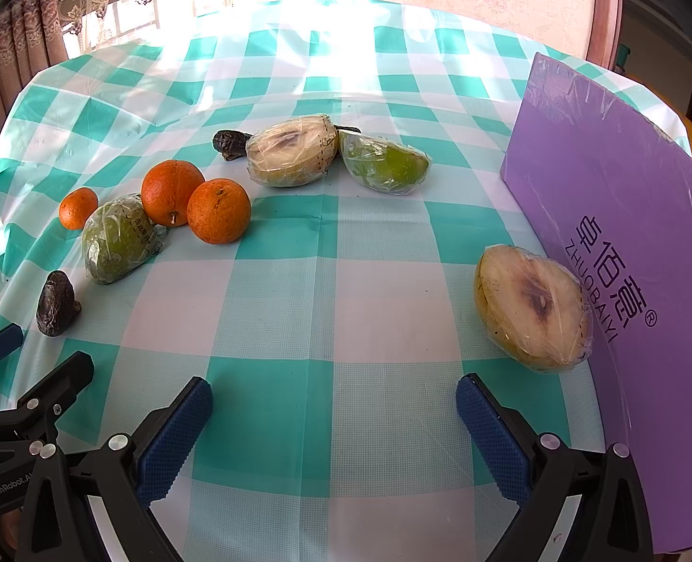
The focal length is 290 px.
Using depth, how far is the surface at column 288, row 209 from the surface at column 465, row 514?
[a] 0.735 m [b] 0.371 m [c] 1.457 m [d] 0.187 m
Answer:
d
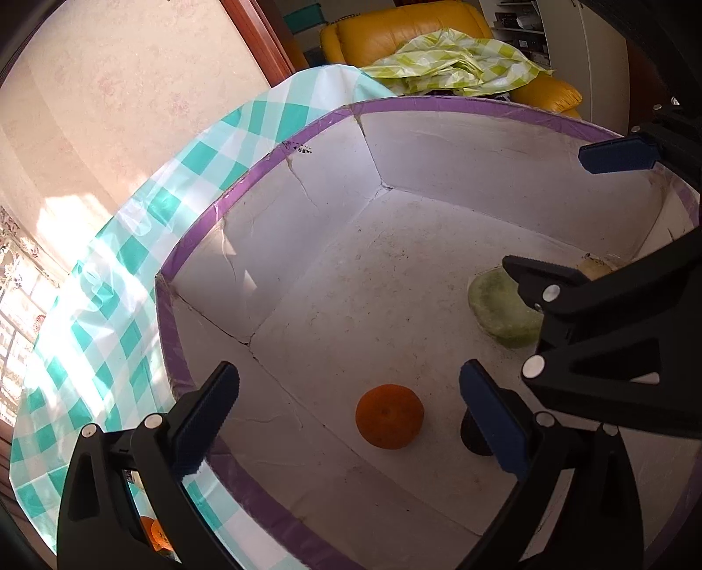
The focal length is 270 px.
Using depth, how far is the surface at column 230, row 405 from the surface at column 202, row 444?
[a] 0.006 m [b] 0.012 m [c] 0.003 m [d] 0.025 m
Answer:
d
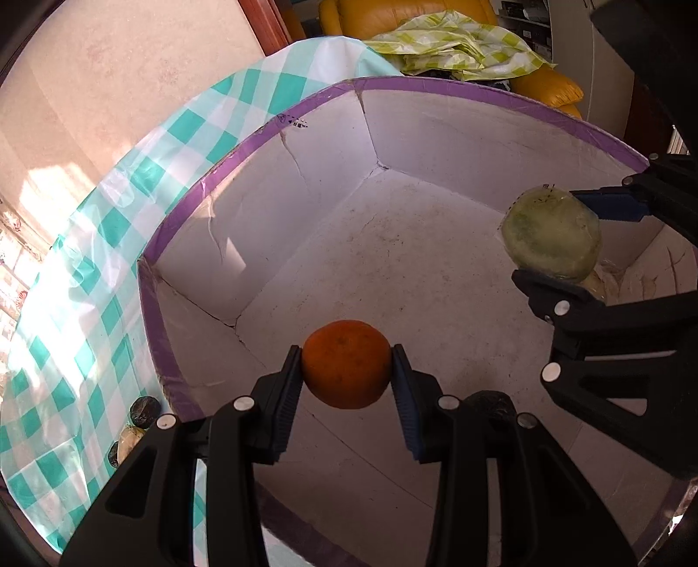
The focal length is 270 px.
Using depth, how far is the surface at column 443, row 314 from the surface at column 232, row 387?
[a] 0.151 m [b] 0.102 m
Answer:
a
